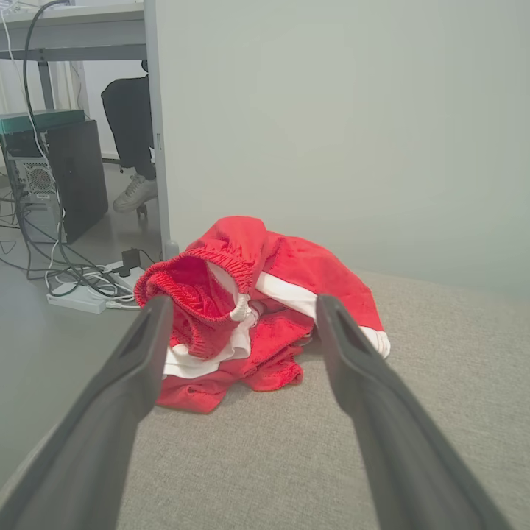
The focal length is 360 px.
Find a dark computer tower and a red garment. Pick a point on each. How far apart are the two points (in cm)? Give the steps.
Dark computer tower: pixel (71, 140), depth ≈ 152.6 cm
Red garment: pixel (244, 282), depth ≈ 25.6 cm
Difference in the image plane ≈ 96.9 cm
Depth difference = 152.6 - 25.6 = 127.0 cm
Straight-line distance = √(difference in the image plane² + depth difference²) = √(96.9² + 127.0²) = 159.7 cm
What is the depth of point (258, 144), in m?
0.771
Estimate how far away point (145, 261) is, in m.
1.428
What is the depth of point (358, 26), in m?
0.621
